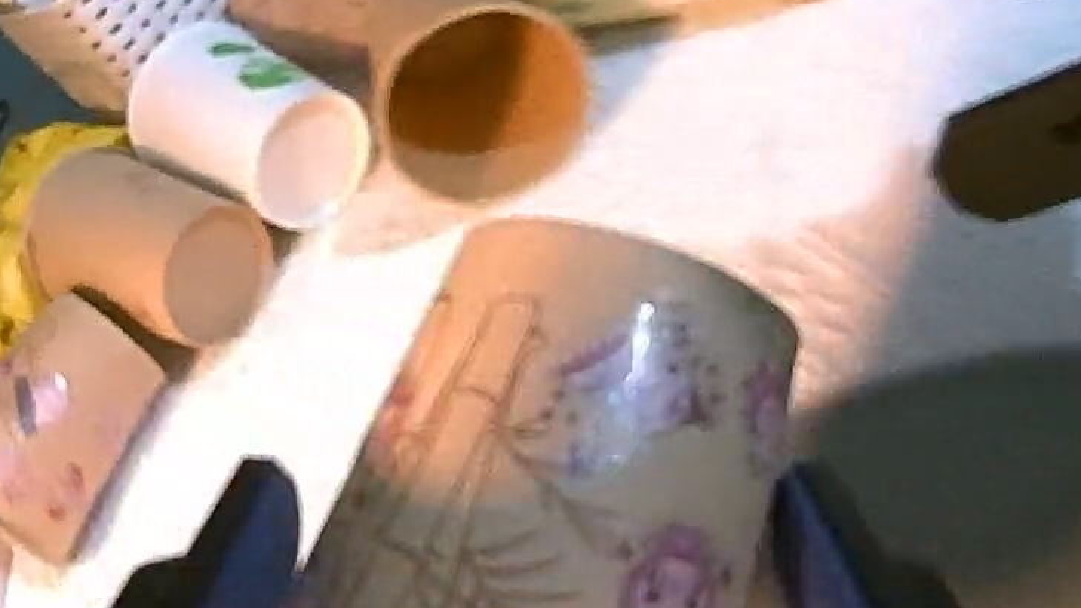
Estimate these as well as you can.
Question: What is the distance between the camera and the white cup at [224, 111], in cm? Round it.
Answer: About 32 centimetres.

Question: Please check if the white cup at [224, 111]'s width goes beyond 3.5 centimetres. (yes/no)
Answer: Yes

